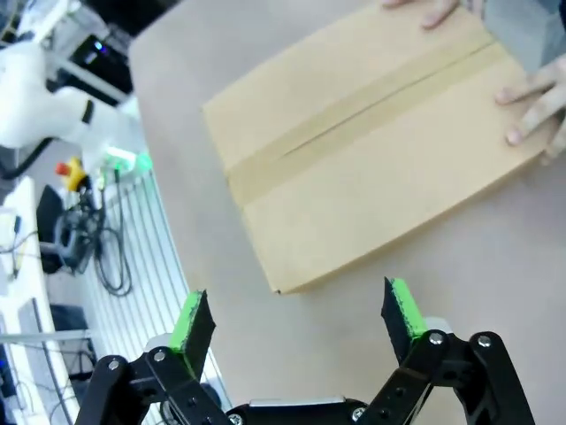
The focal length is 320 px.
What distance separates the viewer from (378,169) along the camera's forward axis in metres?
0.287

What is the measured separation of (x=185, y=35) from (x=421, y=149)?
0.534 metres

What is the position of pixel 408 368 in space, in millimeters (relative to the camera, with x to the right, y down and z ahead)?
(35, 42, 80)

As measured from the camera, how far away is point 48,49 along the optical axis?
1243mm

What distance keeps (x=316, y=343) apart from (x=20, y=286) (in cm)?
87.7

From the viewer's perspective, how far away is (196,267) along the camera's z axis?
46.2cm

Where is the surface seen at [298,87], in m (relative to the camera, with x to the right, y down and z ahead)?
(0.017, -0.143, 0.331)

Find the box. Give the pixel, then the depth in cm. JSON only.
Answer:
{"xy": [370, 151], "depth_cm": 29.2}

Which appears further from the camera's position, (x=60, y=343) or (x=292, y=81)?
(x=60, y=343)

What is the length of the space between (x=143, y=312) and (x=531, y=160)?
0.746 metres

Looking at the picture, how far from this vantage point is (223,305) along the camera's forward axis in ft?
1.434

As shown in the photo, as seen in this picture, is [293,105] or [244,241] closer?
[293,105]

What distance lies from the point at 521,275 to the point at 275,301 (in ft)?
1.031

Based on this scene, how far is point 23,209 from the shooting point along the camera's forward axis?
754 millimetres

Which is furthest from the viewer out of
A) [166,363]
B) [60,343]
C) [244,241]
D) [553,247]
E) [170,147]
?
[60,343]

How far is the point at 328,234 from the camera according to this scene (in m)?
0.294

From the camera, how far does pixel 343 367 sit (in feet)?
1.198

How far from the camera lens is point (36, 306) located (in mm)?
679
